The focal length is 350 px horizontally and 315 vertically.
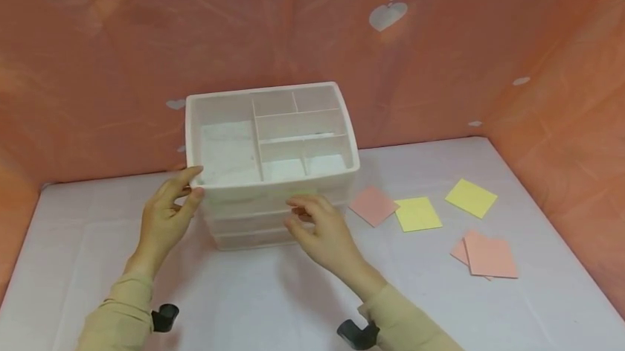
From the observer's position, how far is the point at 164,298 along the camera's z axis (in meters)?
0.57

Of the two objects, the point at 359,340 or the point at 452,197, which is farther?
the point at 452,197

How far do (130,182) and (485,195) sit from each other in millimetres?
740

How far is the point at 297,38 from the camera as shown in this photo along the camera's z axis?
491 mm

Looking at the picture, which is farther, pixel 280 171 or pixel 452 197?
pixel 452 197

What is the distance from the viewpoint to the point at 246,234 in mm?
621

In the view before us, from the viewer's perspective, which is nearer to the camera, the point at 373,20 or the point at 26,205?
the point at 373,20

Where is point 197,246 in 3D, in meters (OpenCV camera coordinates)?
(-0.207, 0.142, 0.615)

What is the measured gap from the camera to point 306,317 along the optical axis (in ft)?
1.90

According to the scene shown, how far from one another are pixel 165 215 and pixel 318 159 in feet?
0.77

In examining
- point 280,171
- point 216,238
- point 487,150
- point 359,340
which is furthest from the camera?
point 487,150

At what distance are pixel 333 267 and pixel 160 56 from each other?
39.1cm

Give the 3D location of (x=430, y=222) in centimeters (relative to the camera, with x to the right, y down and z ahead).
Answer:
(22.2, 9.9, 69.7)

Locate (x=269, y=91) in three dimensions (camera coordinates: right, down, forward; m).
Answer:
(-0.066, -0.142, 0.531)

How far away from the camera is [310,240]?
45.2 centimetres

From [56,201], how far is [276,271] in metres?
0.48

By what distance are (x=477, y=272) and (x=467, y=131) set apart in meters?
0.35

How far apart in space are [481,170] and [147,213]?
2.195ft

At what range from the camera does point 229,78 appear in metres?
0.53

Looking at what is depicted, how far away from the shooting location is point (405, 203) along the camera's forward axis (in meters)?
0.72

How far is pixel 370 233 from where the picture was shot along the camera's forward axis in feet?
2.23

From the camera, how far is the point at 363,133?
74.6 centimetres

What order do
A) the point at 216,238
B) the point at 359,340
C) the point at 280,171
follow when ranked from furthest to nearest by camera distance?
the point at 216,238 > the point at 280,171 > the point at 359,340
